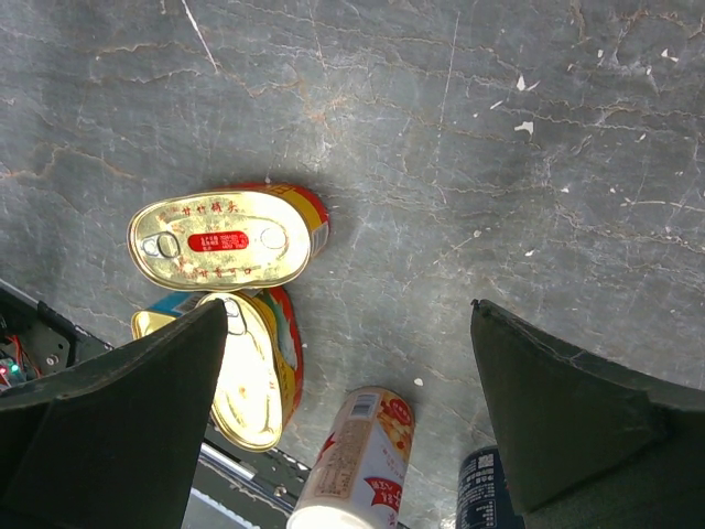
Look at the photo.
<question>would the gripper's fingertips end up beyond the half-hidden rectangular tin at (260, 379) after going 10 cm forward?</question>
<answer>Yes.</answer>
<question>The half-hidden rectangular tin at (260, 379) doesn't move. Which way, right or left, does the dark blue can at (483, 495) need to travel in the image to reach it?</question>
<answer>Left.</answer>
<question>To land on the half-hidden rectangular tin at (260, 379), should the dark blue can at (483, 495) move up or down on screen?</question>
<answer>Up.</answer>
